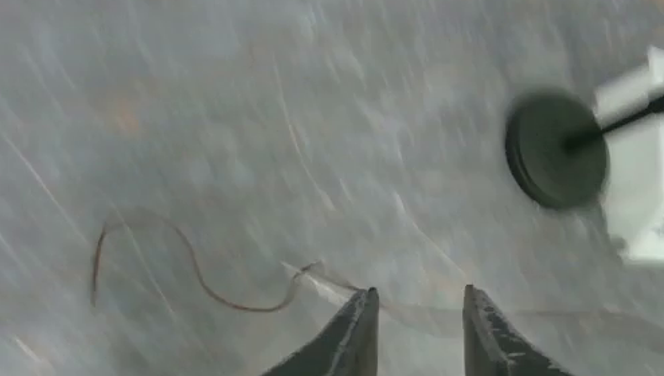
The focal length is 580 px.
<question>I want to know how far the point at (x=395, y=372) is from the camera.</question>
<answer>Its depth is about 40.2 centimeters.</answer>
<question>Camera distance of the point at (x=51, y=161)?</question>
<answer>Depth: 35.7 centimeters.</answer>
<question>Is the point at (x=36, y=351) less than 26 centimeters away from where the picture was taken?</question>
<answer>no</answer>
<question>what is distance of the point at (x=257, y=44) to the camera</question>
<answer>The depth is 42.3 centimeters.</answer>
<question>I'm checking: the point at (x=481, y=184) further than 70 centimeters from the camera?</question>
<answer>no</answer>
